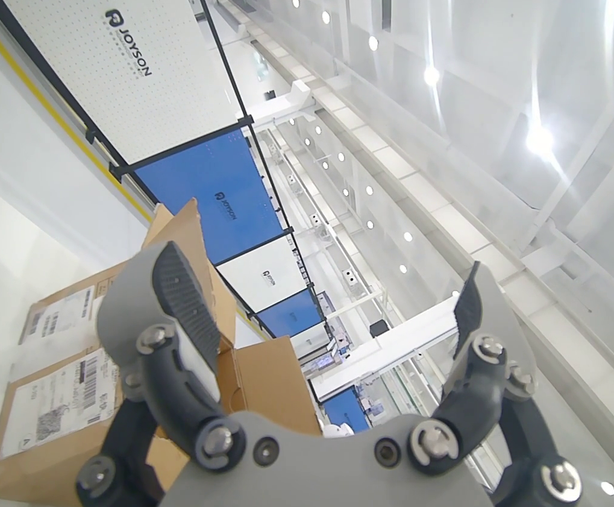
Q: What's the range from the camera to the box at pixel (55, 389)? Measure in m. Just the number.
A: 0.26
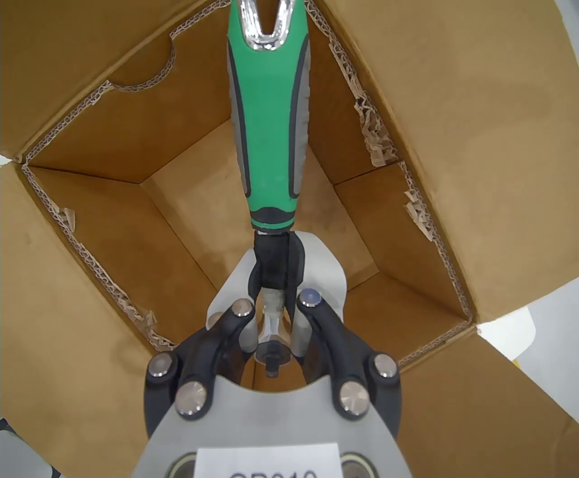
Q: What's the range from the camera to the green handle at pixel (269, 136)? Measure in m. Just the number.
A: 0.08
